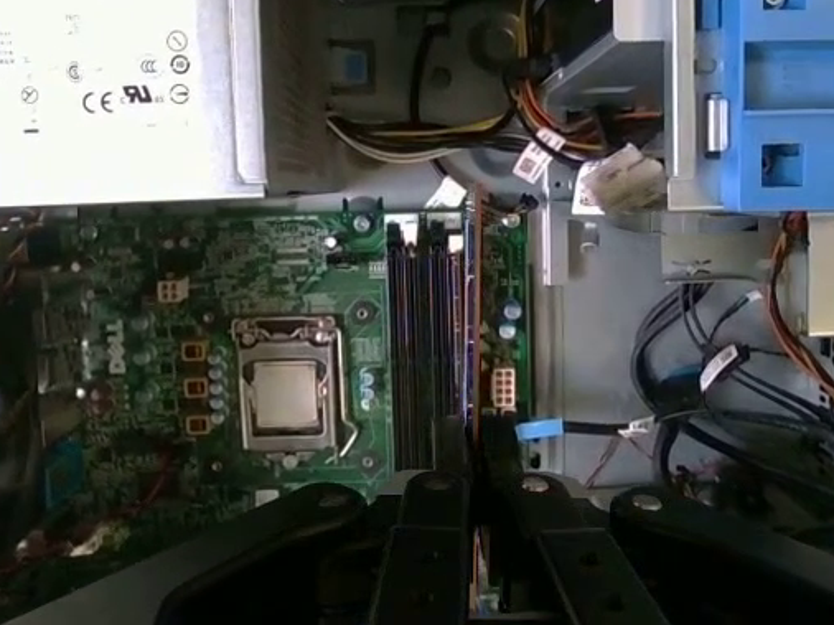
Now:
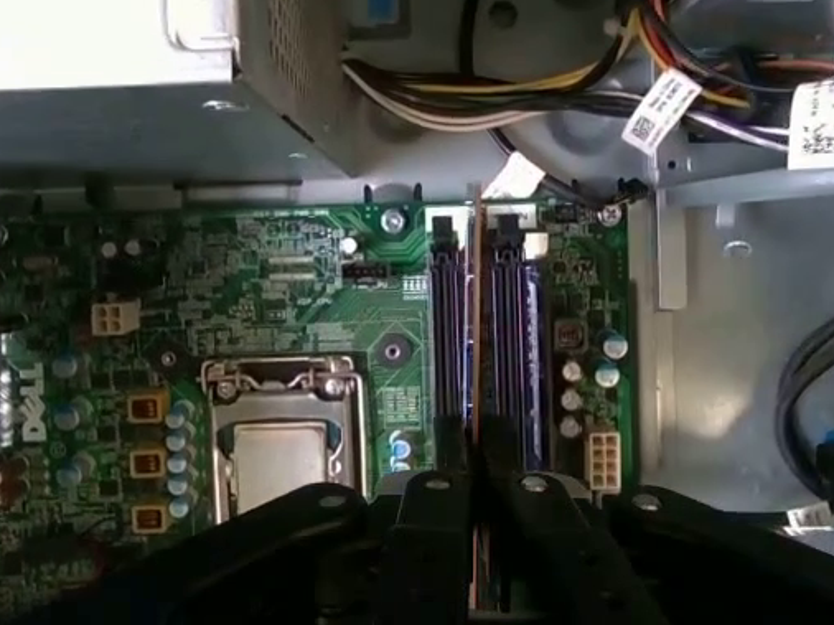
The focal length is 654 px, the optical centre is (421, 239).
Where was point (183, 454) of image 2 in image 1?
[220, 381]
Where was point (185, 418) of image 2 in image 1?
[220, 357]
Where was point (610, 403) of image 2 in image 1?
[512, 349]
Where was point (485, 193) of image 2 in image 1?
[427, 204]
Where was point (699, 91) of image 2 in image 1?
[564, 142]
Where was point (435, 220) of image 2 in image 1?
[389, 225]
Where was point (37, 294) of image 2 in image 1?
[118, 273]
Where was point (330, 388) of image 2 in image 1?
[319, 338]
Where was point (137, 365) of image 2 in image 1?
[187, 322]
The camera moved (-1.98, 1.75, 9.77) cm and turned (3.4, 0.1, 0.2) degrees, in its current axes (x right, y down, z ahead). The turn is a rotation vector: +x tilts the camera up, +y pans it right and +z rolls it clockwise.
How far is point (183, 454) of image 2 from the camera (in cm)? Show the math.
Match in image 1: (220, 381)
Lens distortion: small
With the camera's turn undone = (220, 381) rotated by (-3.4, -0.1, -0.2) degrees = (216, 423)
Disparity in x = 216 - 183 = 33 px
Pixels from centre = 216 - 421 = -205 px
Depth = (focal length * move right - pixels from centre * move ahead) / disparity = (654 * (-1.98) - (-205) * 9.77) / 33 = (-1294.92 - (-2002.85)) / 33 = 707.93 / 33 = 21.5 cm
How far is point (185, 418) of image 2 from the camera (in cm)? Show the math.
Match in image 1: (220, 357)
Lens distortion: small
With the camera's turn undone = (220, 357) rotated by (-3.4, -0.1, -0.2) degrees = (217, 398)
Disparity in x = 217 - 185 = 32 px
Pixels from centre = 217 - 421 = -204 px
Depth = (focal length * move right - pixels from centre * move ahead) / disparity = (654 * (-1.98) - (-204) * 9.77) / 32 = (-1294.92 - (-1993.08)) / 32 = 698.16 / 32 = 21.8 cm
